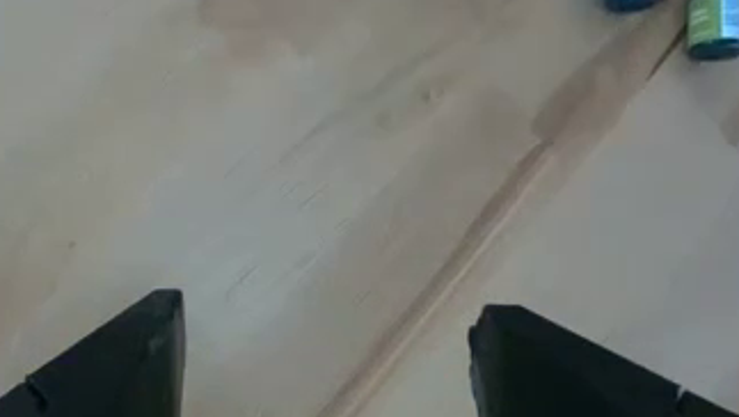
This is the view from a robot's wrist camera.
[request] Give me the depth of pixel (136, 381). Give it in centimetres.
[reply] About 7.5 centimetres.
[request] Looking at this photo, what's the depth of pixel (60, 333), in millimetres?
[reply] About 179 millimetres.
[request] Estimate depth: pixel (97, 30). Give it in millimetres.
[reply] About 191 millimetres.
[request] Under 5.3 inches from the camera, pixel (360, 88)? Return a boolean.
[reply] False
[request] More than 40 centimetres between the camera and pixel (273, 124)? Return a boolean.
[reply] False
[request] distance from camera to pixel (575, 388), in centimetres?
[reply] About 8.2 centimetres.
